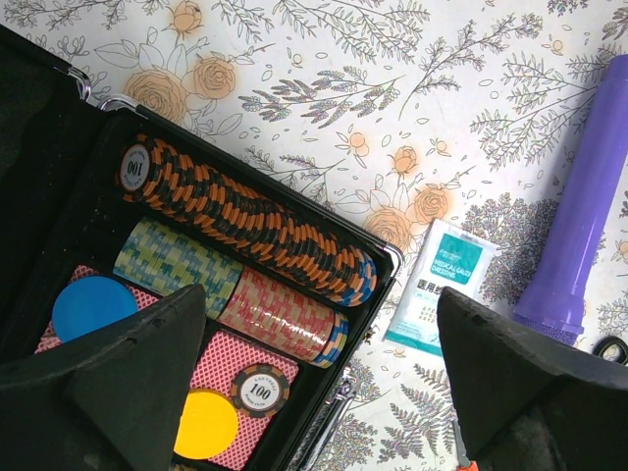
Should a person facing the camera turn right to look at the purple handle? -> No
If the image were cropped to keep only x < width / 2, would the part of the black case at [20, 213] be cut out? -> No
